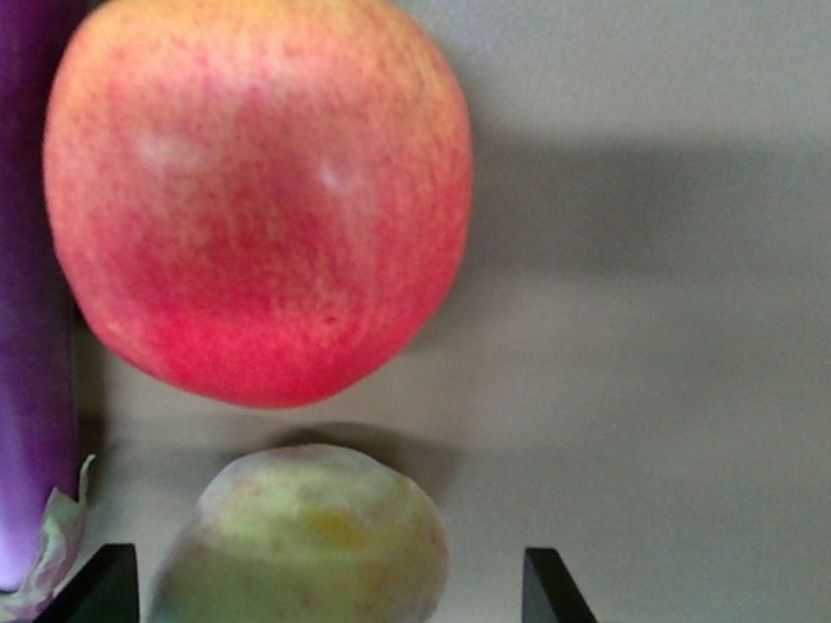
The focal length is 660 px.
**Question:** How far should you strafe to line up with the pomegranate at (x=261, y=161)?
**Answer:** 0.6 cm left, more or less.

**Question:** Give me the range from the camera to the pomegranate at (x=261, y=161).
**Answer:** Close to 8.7 cm.

**Question:** Which direction, up or down in its own view, must the hand go to point right at the pomegranate at (x=261, y=161)?
**Answer:** It's up.

